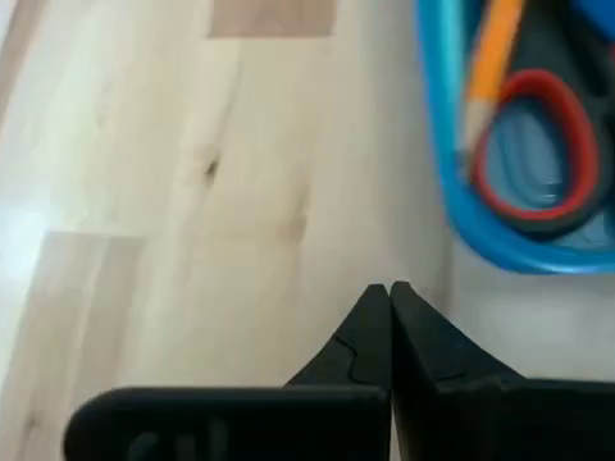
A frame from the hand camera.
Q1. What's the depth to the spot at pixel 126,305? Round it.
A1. It's about 5 inches away.

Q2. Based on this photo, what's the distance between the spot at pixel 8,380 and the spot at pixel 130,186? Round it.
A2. ~3 inches

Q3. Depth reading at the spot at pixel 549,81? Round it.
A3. 4 inches, roughly.

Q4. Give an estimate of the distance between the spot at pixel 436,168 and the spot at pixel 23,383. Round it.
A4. 6 inches

